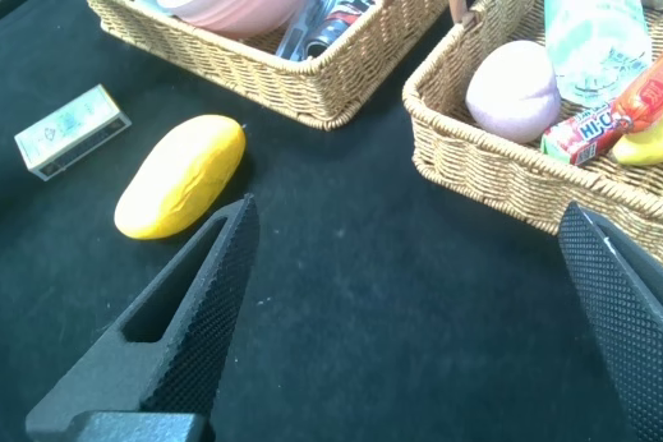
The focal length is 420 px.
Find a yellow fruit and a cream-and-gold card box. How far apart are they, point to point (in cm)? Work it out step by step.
Yellow fruit: pixel (180, 175), depth ≈ 30.7 cm
Cream-and-gold card box: pixel (70, 128), depth ≈ 39.3 cm
Difference across the image ≈ 15.8 cm
Depth difference = 39.3 - 30.7 = 8.6 cm
Total distance = sqrt(difference across the image^2 + depth difference^2) = sqrt(15.8^2 + 8.6^2) = 18.0 cm
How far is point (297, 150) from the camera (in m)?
0.35
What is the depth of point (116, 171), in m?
0.38
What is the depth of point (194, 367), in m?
0.09
